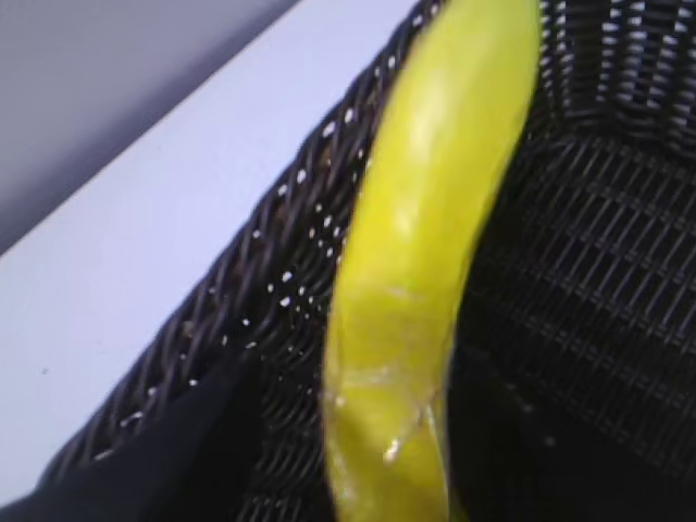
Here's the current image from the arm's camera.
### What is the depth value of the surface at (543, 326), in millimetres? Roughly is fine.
I'd estimate 207mm.

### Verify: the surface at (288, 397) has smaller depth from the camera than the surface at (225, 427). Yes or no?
No

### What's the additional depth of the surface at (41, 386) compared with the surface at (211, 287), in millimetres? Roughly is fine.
About 119mm.

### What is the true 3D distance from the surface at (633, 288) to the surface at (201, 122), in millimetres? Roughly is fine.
Around 231mm, point to point.

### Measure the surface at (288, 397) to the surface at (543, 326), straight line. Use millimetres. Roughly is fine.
About 100mm.

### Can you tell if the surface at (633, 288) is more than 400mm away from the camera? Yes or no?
No

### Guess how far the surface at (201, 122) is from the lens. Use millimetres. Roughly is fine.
The camera is 301mm from the surface at (201, 122).

